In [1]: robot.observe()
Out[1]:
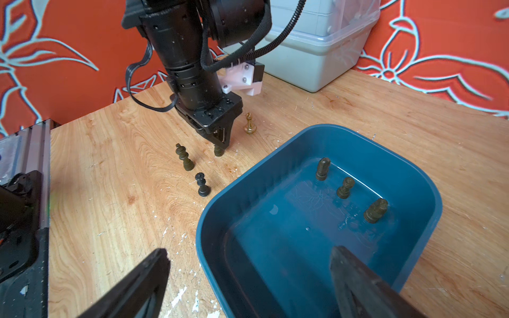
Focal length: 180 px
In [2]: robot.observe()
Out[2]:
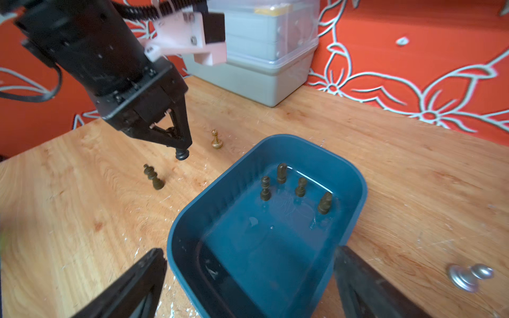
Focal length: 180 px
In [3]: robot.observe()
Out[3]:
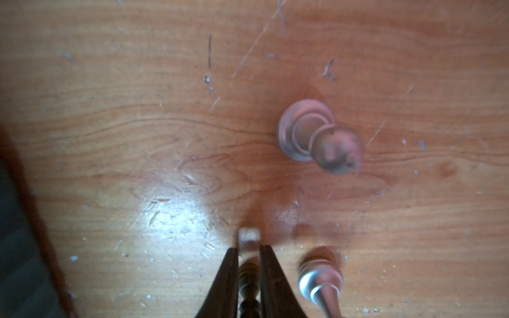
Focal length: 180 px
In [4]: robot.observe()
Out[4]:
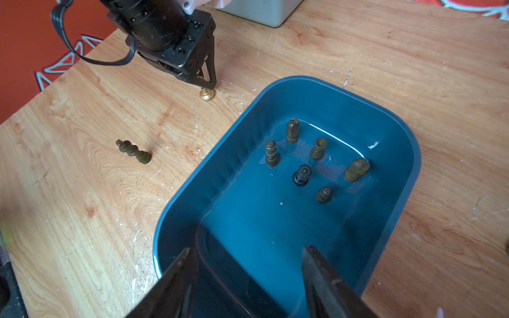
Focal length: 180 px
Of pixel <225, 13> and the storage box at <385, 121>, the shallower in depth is the storage box at <385, 121>.
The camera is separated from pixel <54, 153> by 12.8 inches.
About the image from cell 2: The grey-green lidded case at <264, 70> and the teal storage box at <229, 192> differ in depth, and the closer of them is the teal storage box.
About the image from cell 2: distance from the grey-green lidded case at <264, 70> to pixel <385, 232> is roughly 14.6 inches
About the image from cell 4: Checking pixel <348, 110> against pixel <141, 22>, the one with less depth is pixel <141, 22>.
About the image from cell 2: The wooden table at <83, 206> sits 12.7 inches from the camera.
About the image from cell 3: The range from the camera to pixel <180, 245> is 4.0 inches.
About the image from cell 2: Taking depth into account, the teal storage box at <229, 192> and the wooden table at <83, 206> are 10.8 inches apart.
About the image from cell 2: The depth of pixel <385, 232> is 10.0 inches.
